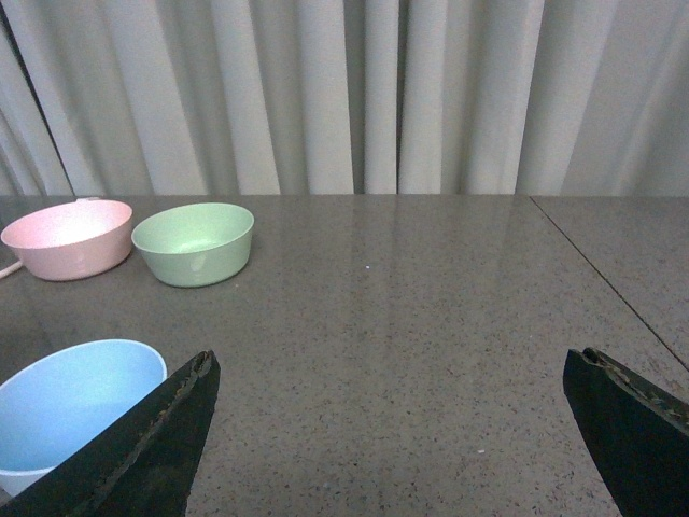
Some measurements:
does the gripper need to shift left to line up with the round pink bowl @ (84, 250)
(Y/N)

Y.

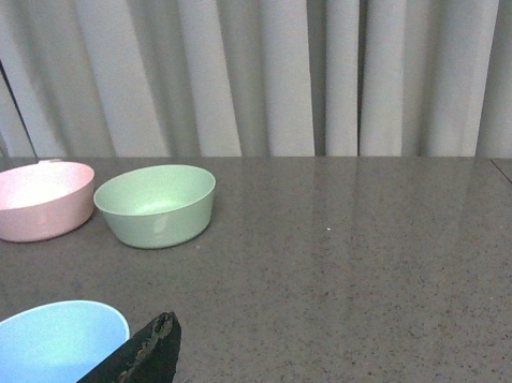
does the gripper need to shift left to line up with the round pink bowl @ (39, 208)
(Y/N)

Y.

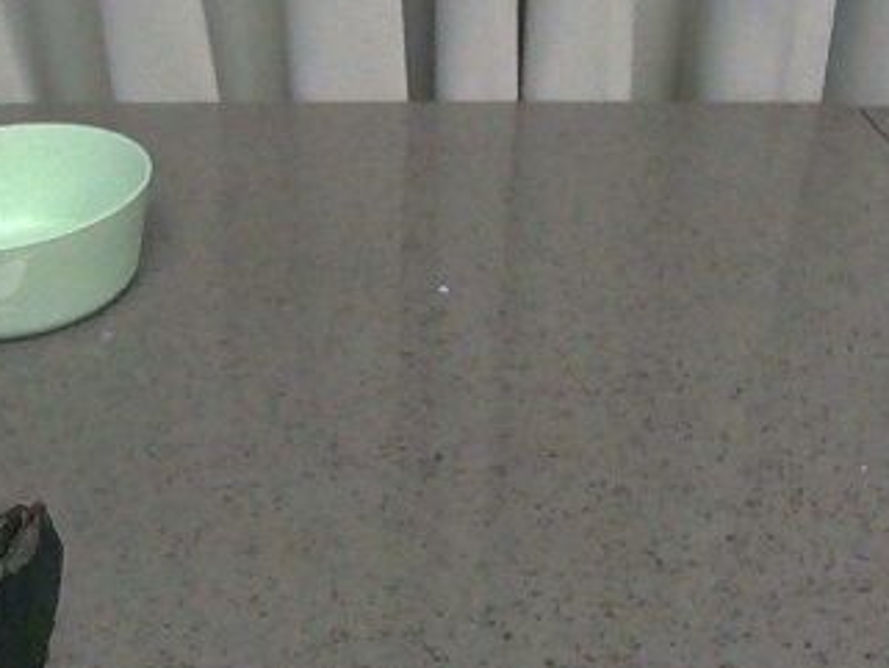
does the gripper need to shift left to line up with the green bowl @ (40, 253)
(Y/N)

Y.

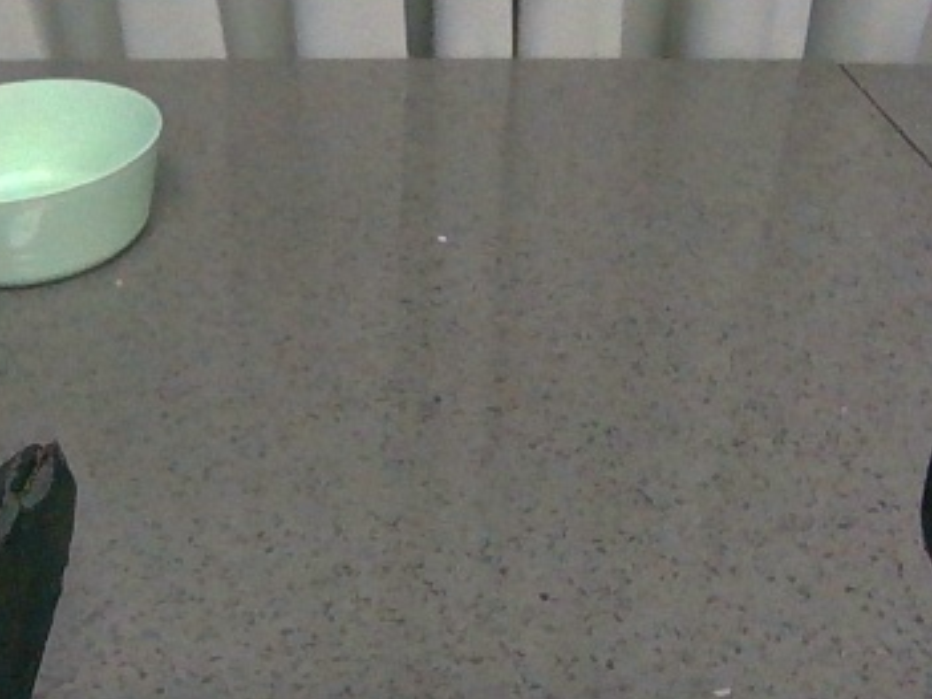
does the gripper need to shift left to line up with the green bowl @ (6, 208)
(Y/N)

Y.

